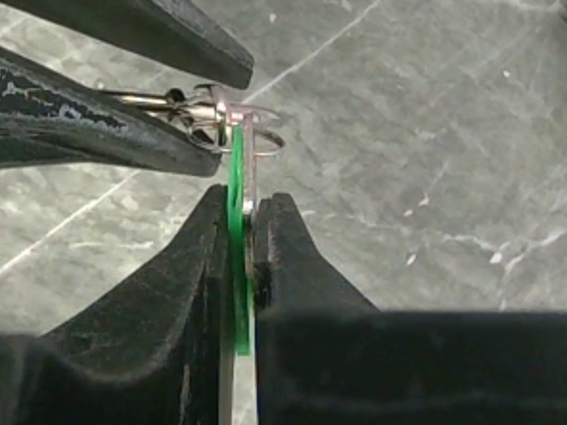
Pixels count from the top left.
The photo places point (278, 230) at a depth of 119 mm.
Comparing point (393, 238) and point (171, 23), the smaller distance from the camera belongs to point (171, 23).
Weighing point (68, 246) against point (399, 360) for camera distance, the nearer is point (399, 360).
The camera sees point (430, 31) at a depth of 506 mm.
